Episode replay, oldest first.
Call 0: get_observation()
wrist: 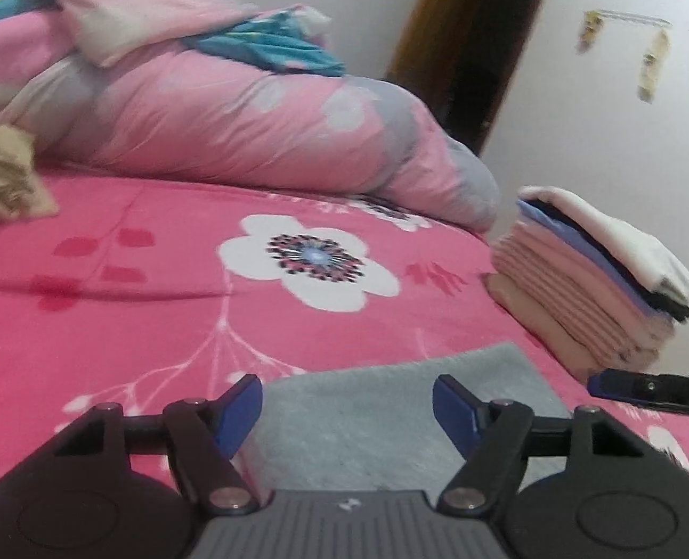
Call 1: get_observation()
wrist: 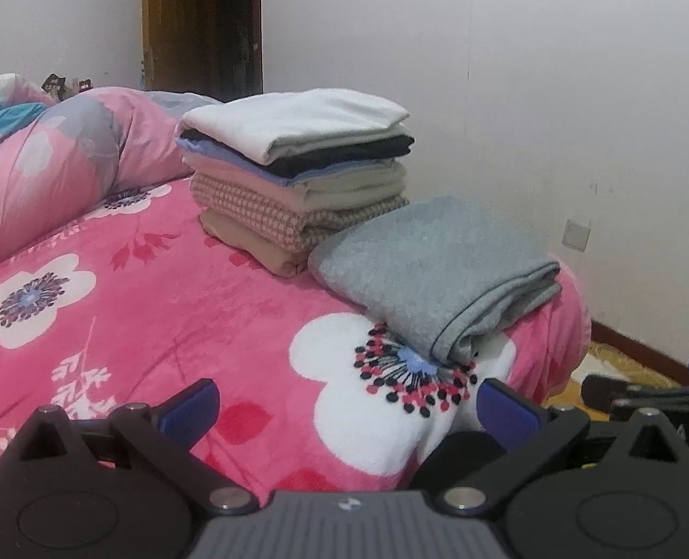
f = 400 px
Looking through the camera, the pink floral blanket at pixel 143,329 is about 438 millimeters away.
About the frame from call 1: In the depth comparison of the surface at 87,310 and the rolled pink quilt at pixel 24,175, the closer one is the surface at 87,310.
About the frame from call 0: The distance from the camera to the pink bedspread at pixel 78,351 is 231 millimeters.
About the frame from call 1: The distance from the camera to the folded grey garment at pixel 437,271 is 452 millimeters.
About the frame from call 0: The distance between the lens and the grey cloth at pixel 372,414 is 211 millimeters.
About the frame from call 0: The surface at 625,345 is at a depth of 459 millimeters.
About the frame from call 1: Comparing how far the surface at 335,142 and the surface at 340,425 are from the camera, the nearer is the surface at 340,425.
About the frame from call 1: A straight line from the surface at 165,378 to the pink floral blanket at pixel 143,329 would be 107 millimeters long.
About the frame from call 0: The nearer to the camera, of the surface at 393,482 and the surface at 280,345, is the surface at 393,482.
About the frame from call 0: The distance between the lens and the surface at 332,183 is 765 millimeters.
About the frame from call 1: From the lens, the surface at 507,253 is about 484 millimeters away.
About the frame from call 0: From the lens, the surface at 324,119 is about 685 millimeters away.
